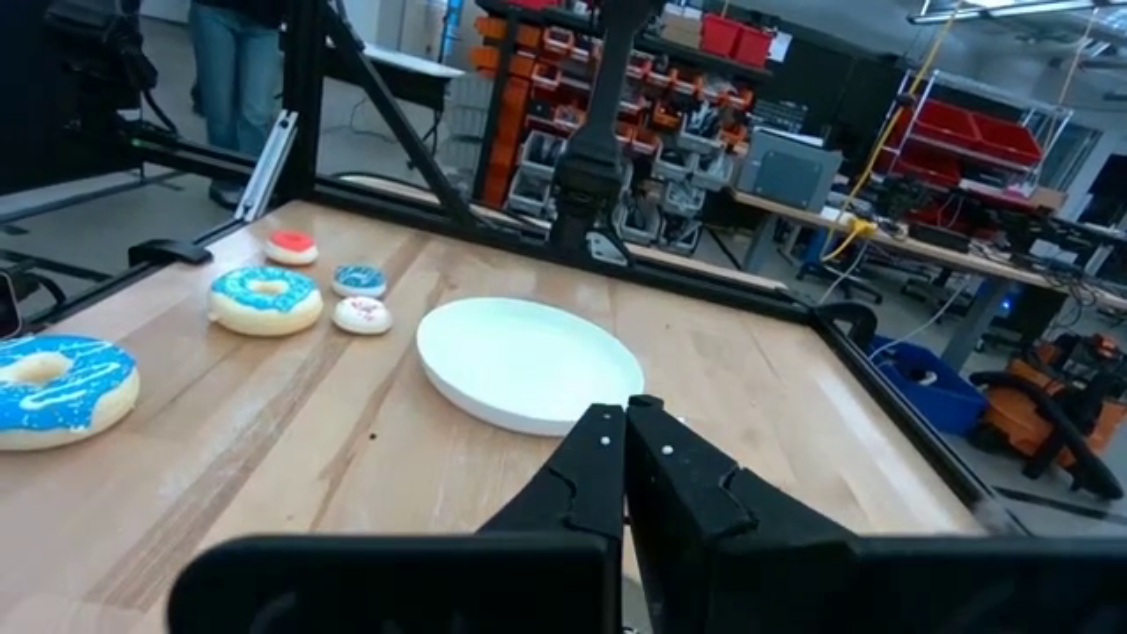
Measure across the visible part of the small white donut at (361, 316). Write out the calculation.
Physical span ≈ 4.5 cm
Edges: (335, 315), (390, 315)
Span in the image = 390 - 335 = 55 px
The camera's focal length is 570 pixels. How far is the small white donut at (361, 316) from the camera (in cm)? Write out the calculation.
Distance = focal length * physical span / span in the image = 570 * 4.5 / 55 = 46.6 cm
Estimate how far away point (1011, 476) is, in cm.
229.2
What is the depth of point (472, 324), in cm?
52.2
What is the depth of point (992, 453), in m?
2.422
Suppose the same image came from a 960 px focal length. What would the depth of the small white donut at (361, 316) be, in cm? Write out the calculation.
Distance = focal length * physical span / span in the image = 960 * 4.5 / 55 = 78.5 cm
